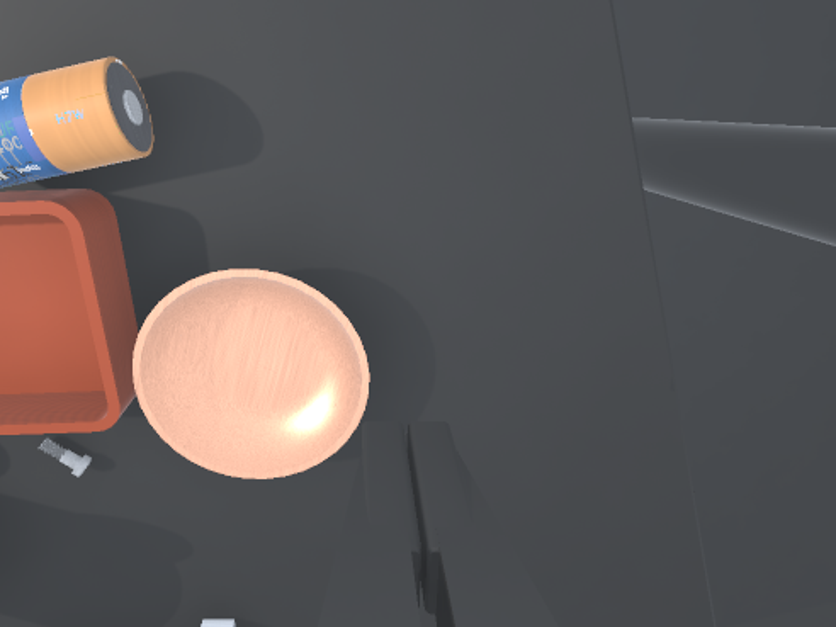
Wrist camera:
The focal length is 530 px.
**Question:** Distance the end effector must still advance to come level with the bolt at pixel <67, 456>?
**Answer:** 3.6 inches.

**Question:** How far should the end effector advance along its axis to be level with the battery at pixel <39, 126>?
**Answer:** 2.5 inches.

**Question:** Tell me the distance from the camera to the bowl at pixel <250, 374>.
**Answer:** 8.9 inches.

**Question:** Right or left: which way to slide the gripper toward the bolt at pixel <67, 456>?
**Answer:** Left.

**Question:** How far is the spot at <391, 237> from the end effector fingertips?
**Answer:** 4.0 inches.

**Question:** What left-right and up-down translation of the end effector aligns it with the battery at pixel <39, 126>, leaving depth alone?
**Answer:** Left 4.4 inches, up 2.9 inches.

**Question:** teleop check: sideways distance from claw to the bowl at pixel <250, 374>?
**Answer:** Left 2.3 inches.

